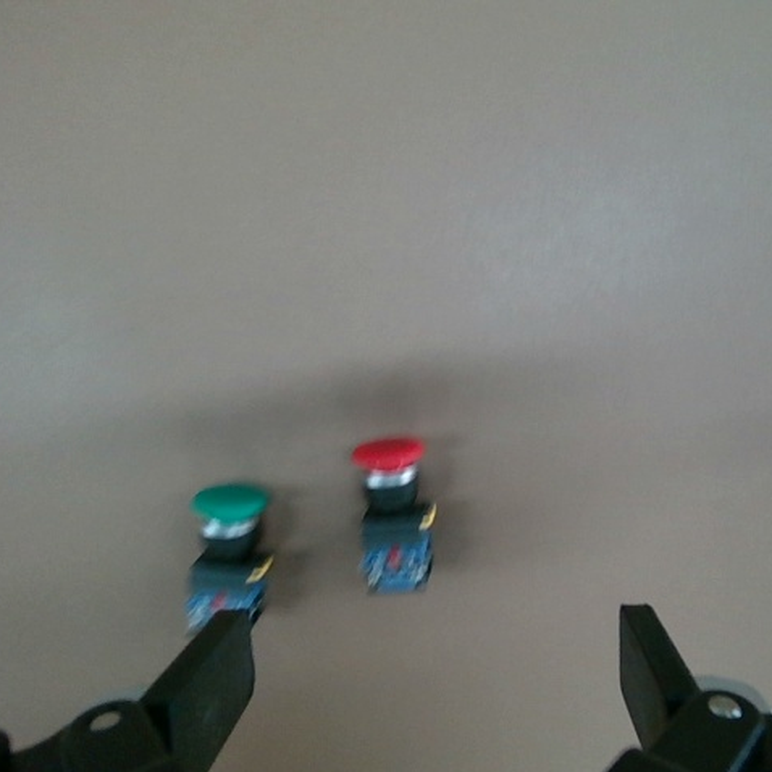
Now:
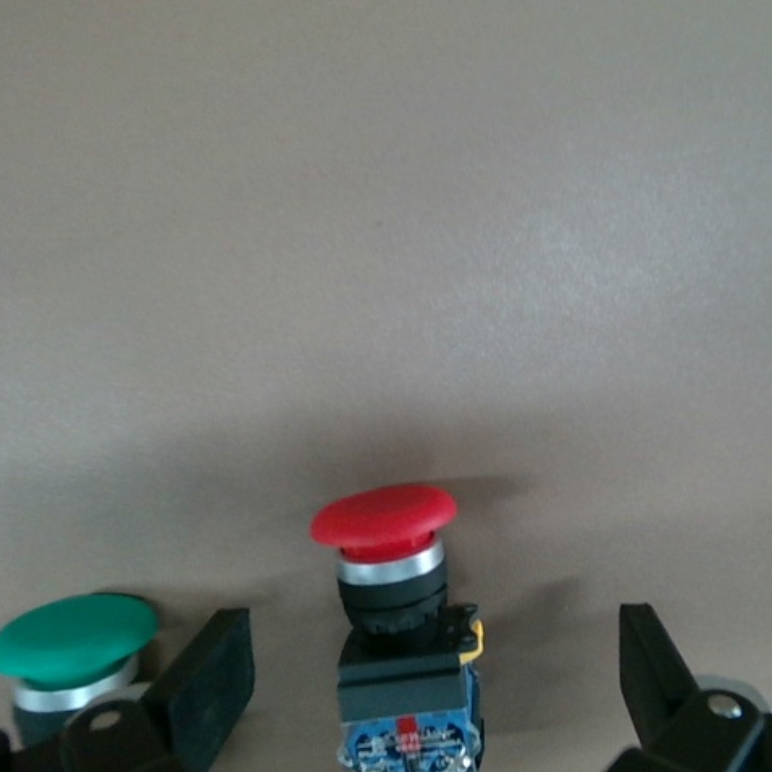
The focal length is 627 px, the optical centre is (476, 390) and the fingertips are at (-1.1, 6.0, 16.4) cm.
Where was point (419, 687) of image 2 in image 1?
[401, 535]
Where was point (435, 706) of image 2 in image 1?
[408, 545]
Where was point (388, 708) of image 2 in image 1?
[385, 545]
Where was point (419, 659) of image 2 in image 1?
[402, 521]
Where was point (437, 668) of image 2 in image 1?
[411, 527]
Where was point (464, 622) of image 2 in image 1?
[424, 510]
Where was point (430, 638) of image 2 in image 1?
[408, 512]
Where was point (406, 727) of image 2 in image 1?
[393, 555]
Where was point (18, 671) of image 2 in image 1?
[208, 514]
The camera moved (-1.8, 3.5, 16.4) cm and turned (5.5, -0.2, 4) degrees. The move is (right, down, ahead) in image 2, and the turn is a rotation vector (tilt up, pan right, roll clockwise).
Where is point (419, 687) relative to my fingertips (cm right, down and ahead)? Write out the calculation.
In image 1: (401, 535)
Lens distortion: small
Corrected for the turn = (401, 535) rotated by (-5.5, 0.2, -4) degrees = (414, 605)
Shift in y = 605 − 687 = -82 px
Pixels from centre = 605 − 390 = 215 px
Depth = (focal length × move down − pixels from centre × move ahead) / shift = (627 × 3.5 − 215 × 16.4) / (-82) = (2194.5 − 3526) / (-82) = -1331.5 / (-82) = 16.2 cm
Right of the camera = (x − centre x) × depth / focal length = (419 − 476) × 16.2 / 627 = -1.5 cm
Down from the camera = (y − centre y) × depth / focal length = (687 − 390) × 16.2 / 627 = 7.7 cm
From the fingertips = (right, down, depth) − fingertips = (-1.5, 7.7, 16.2) − (-1.1, 6.0, 16.4) = (-0.4, 1.7, -0.2) cm
Between the fingers? maybe
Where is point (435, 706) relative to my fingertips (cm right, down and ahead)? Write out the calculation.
In image 1: (408, 545)
Lens distortion: small
Corrected for the turn = (408, 545) rotated by (-5.5, 0.2, -4) degrees = (422, 615)
Shift in y = 615 − 706 = -91 px
Pixels from centre = 615 − 390 = 225 px
Depth = (focal length × move down − pixels from centre × move ahead) / shift = (627 × 3.5 − 225 × 16.4) / (-91) = (2194.5 − 3690) / (-91) = -1495.5 / (-91) = 16.4 cm
Right of the camera = (x − centre x) × depth / focal length = (435 − 476) × 16.4 / 627 = -1.1 cm
Down from the camera = (y − centre y) × depth / focal length = (706 − 390) × 16.4 / 627 = 8.3 cm
From the fingertips = (right, down, depth) − fingertips = (-1.1, 8.3, 16.4) − (-1.1, 6.0, 16.4) = (0.0, 2.3, 0.0) cm
Between the fingers? no
